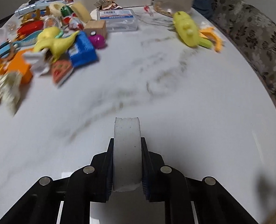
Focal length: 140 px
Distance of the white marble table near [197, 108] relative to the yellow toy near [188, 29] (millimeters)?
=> I'd say 163 mm.
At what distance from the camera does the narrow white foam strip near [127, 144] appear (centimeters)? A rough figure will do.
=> I'd estimate 10 cm.
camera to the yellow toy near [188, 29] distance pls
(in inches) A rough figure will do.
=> Looks like 9 in.
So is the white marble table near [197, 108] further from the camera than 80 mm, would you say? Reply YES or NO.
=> YES
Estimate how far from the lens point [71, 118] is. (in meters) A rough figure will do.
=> I'd say 0.17 m.
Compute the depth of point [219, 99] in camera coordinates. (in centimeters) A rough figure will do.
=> Roughly 21 cm from the viewpoint.
